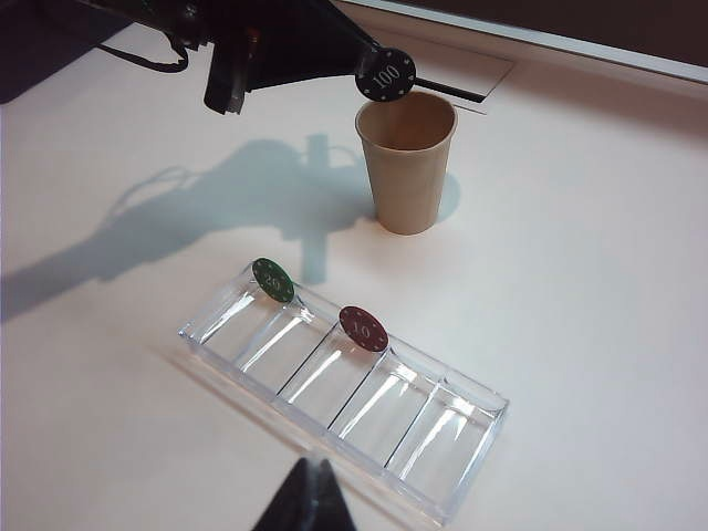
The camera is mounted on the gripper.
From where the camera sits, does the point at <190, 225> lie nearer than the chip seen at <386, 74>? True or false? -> False
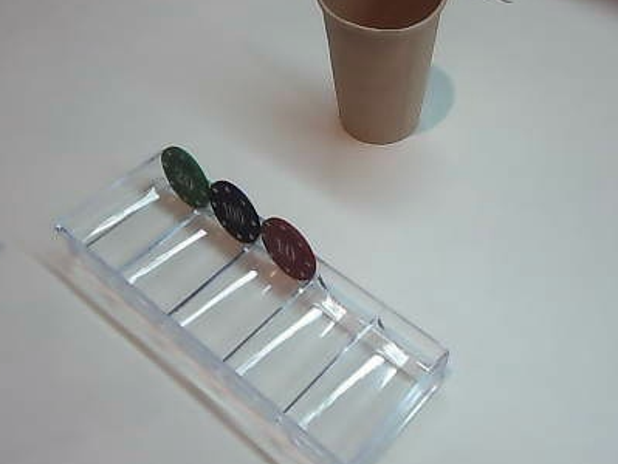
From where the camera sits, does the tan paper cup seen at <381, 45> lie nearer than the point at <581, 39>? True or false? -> True
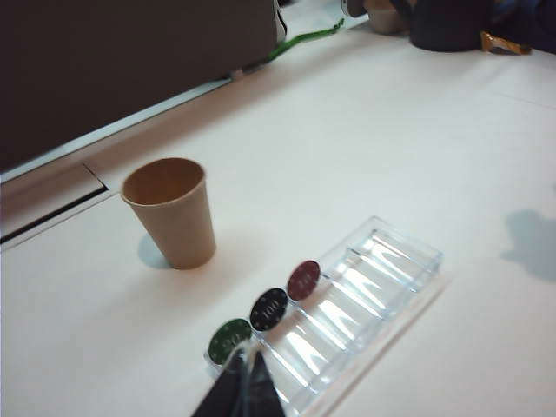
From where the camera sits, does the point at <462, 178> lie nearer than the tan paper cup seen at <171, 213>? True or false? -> False
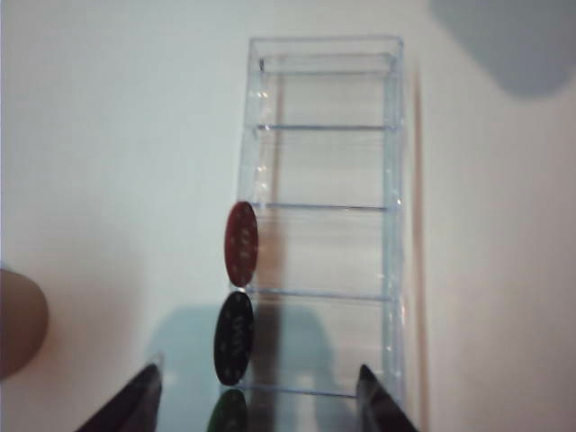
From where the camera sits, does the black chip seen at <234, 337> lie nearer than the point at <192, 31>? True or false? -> True
